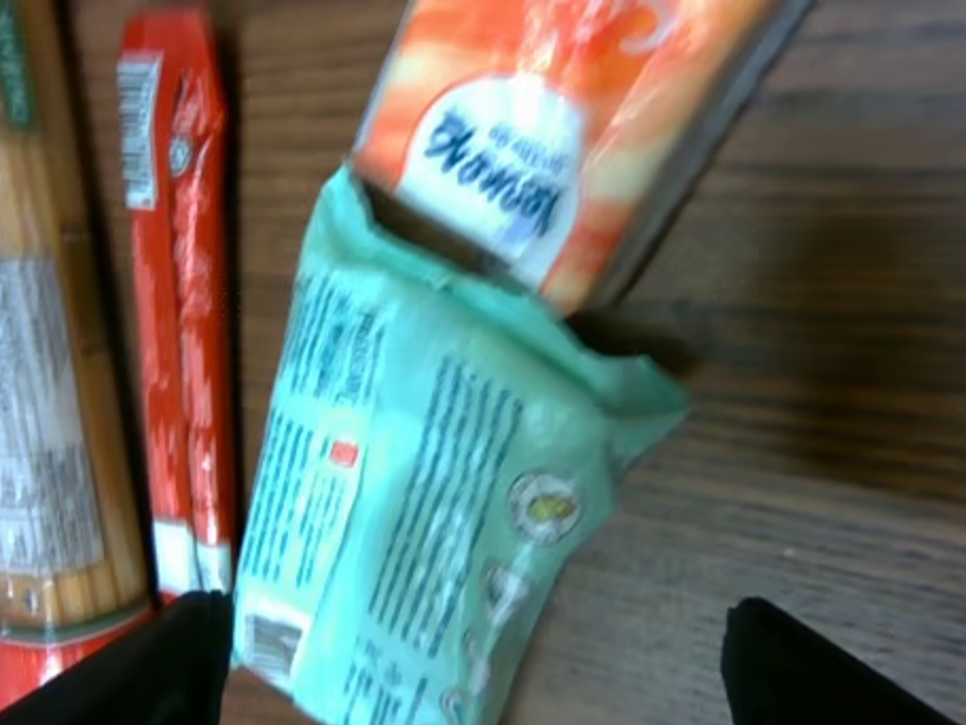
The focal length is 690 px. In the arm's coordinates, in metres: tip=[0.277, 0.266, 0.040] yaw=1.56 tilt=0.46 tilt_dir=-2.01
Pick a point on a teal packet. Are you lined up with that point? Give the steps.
Teal packet: at (414, 509)
Going straight down, the gripper lands at: (541, 552)
Offset right in the picture ≈ -0.025 m
Offset up in the picture ≈ 0.003 m
Picture right, in the arm's axes = (cos(yaw), sin(yaw)) = (cos(1.56), sin(1.56)) = (0.011, 1.000)
Picture up, in the arm's axes = (-sin(yaw), cos(yaw)) = (-1.000, 0.011)
Move = offset right × picture right + offset up × picture up = -0.025 × (0.011, 1.000) + 0.003 × (-1.000, 0.011) = (-0.003, -0.025) m
Target = tip + move = (0.277, 0.266) + (-0.003, -0.025) = (0.274, 0.241) m
Distance to move = √((-0.003)² + (-0.025)²) = 0.025 m
Lined up (within 0.02 m)? 0.025 ≥ 0.02, so no
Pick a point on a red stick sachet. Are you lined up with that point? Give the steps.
Red stick sachet: at (183, 297)
Going straight down, the gripper lands at: (541, 552)
Offset right in the picture ≈ -0.094 m
Offset up in the picture ≈ 0.036 m
Picture right, in the arm's axes = (cos(yaw), sin(yaw)) = (cos(1.56), sin(1.56)) = (0.011, 1.000)
Picture up, in the arm's axes = (-sin(yaw), cos(yaw)) = (-1.000, 0.011)
Move = offset right × picture right + offset up × picture up = -0.094 × (0.011, 1.000) + 0.036 × (-1.000, 0.011) = (-0.037, -0.094) m
Target = tip + move = (0.277, 0.266) + (-0.037, -0.094) = (0.240, 0.172) m
Distance to move = √((-0.037)² + (-0.094)²) = 0.101 m
Lined up (within 0.02 m)? 0.101 ≥ 0.02, so no
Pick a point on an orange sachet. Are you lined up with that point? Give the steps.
Orange sachet: at (549, 117)
Going straight down, the gripper lands at: (541, 552)
Offset right in the picture ≈ 0.000 m
Offset up in the picture ≈ 0.069 m
Picture right, in the arm's axes = (cos(yaw), sin(yaw)) = (cos(1.56), sin(1.56)) = (0.011, 1.000)
Picture up, in the arm's axes = (-sin(yaw), cos(yaw)) = (-1.000, 0.011)
Move = offset right × picture right + offset up × picture up = 0.000 × (0.011, 1.000) + 0.069 × (-1.000, 0.011) = (-0.069, 0.001) m
Target = tip + move = (0.277, 0.266) + (-0.069, 0.001) = (0.208, 0.267) m
Distance to move = √((-0.069)² + 0.001²) = 0.069 m
Lined up (within 0.02 m)? 0.069 ≥ 0.02, so no
